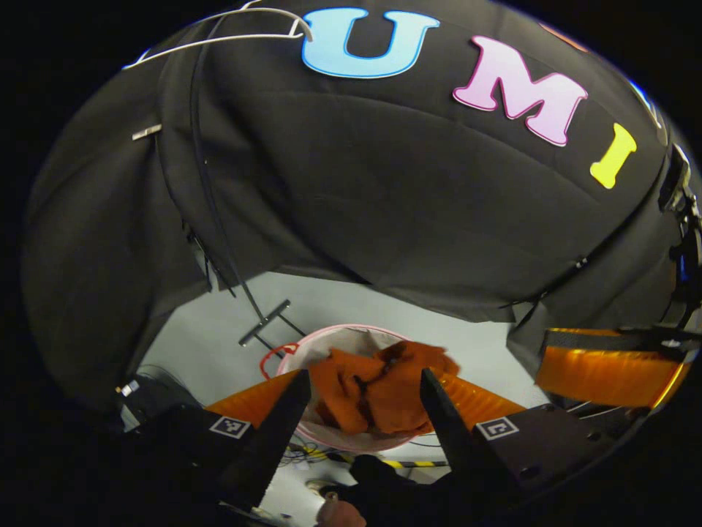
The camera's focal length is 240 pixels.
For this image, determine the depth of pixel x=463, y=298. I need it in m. approximately 0.971 m
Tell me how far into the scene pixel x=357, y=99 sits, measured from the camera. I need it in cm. approximately 42.1 cm
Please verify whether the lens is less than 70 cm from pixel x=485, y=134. yes
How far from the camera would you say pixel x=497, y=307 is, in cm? approximately 91.6 cm
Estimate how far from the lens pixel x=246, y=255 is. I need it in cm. approximately 105.8 cm
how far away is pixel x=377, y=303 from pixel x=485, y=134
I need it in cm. approximately 93.2 cm
